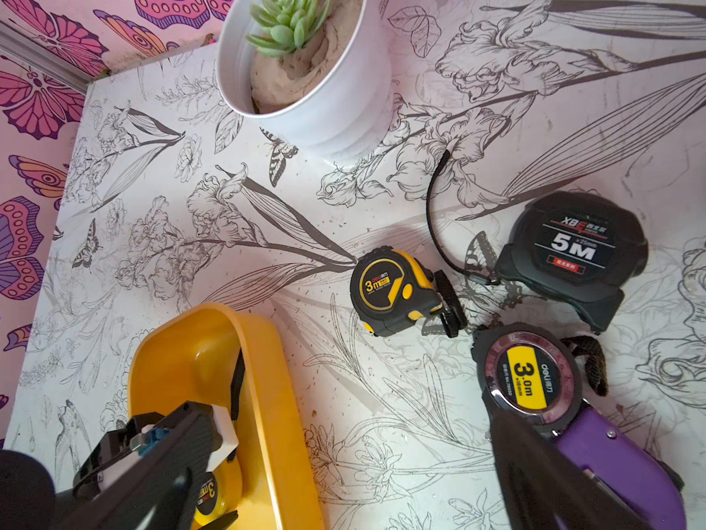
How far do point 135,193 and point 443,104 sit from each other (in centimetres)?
46.7

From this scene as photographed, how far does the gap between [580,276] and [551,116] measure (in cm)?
12.6

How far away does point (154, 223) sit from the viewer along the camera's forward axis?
0.430 meters

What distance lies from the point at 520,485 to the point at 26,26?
88.0 centimetres

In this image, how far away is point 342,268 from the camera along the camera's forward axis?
290mm

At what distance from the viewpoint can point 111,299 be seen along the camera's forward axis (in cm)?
45.1

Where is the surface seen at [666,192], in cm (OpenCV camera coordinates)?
(20.5, -4.5, 19.6)

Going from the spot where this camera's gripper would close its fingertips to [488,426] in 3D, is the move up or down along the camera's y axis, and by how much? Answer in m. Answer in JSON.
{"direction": "down", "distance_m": 0.062}

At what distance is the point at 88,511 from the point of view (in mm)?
61

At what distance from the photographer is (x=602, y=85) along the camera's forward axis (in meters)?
0.217

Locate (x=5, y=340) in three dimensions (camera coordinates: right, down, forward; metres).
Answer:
(-0.673, 0.136, 0.571)

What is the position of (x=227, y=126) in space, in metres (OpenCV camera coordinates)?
(-0.167, -0.172, 0.390)

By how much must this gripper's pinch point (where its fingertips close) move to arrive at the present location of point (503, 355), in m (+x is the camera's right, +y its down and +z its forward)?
(0.096, 0.005, 0.096)

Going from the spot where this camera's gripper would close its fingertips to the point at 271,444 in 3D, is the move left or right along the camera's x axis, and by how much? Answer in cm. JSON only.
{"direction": "left", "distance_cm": 6.1}

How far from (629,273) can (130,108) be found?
0.684 meters

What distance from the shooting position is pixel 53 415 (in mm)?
476

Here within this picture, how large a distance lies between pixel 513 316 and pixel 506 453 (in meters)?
0.154

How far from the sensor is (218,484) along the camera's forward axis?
0.271 meters

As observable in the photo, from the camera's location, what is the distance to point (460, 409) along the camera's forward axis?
0.757ft

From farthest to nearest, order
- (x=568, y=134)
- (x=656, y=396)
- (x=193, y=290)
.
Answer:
(x=193, y=290)
(x=568, y=134)
(x=656, y=396)

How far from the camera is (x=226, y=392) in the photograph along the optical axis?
0.320 m

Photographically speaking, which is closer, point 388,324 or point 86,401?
point 388,324

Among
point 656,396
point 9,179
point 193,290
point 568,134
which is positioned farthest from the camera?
point 9,179

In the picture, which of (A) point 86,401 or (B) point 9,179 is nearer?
(A) point 86,401

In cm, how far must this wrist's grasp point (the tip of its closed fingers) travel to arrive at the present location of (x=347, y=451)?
19.7

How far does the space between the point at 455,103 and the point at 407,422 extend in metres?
0.259

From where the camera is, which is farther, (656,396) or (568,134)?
(568,134)
